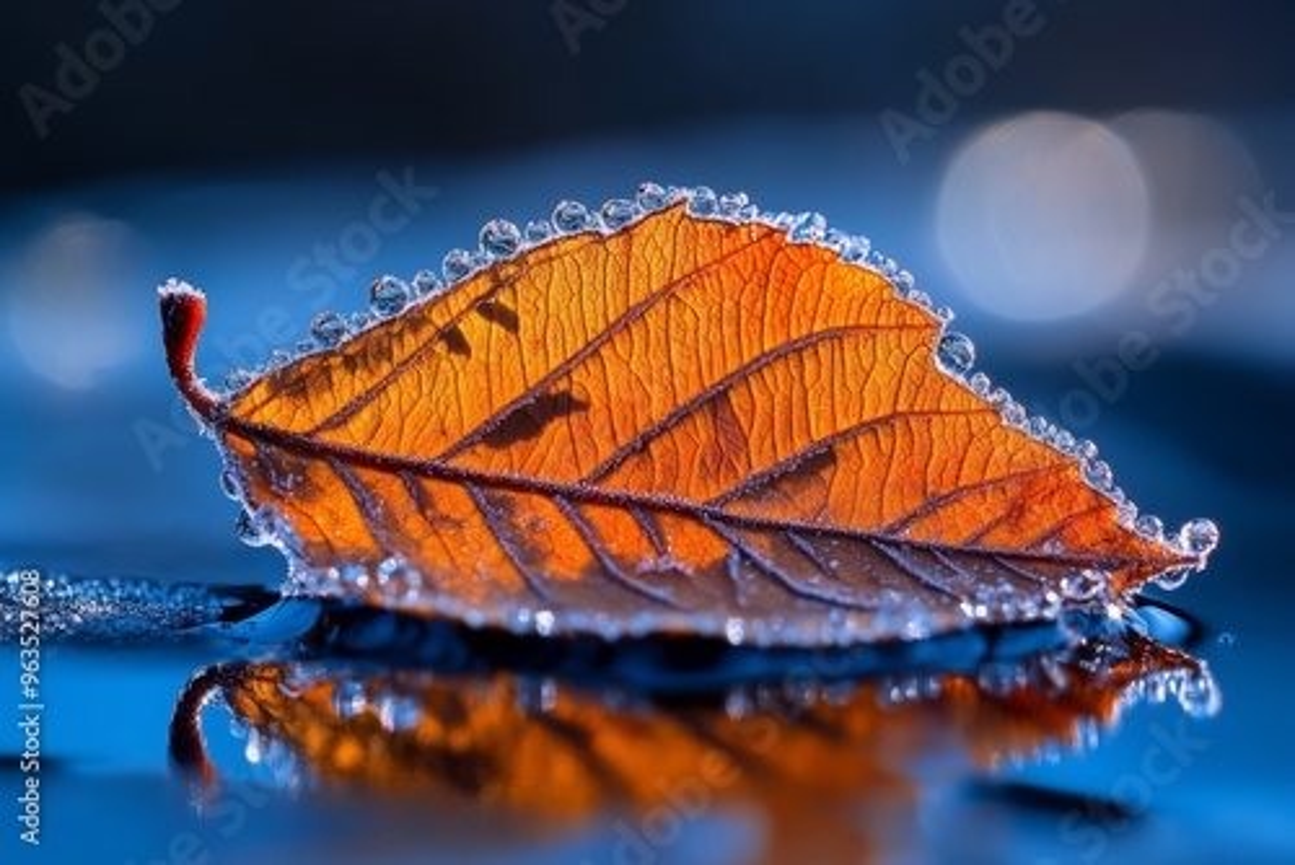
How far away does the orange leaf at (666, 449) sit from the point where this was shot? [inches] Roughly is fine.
5 in
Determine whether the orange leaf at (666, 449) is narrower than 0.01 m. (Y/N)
N
